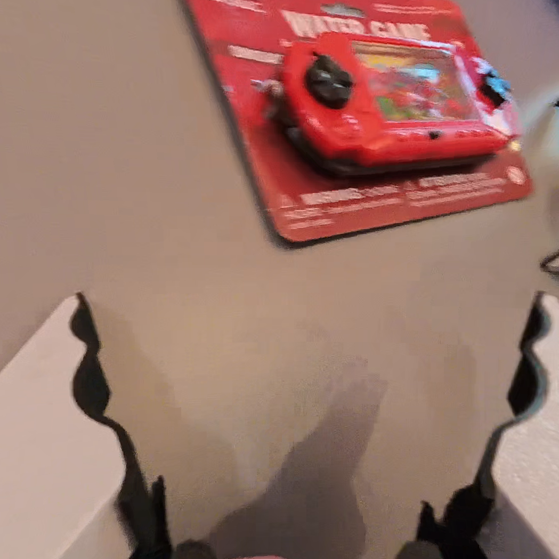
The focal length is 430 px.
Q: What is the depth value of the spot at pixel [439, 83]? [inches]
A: 9.3 inches or so.
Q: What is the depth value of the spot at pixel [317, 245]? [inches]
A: 7.8 inches or so.
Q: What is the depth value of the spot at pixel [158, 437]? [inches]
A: 5.6 inches or so.
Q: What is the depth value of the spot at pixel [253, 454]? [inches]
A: 6.0 inches or so.
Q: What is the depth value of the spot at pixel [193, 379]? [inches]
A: 6.1 inches or so.
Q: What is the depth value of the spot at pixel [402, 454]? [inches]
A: 6.9 inches or so.
